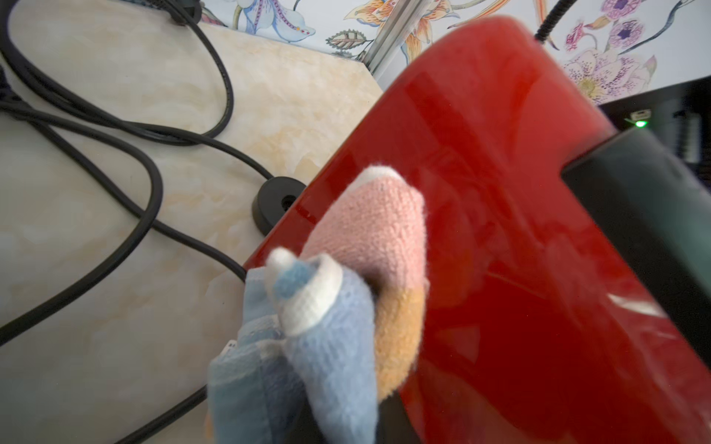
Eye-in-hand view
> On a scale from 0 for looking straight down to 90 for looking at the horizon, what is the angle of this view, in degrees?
47 deg
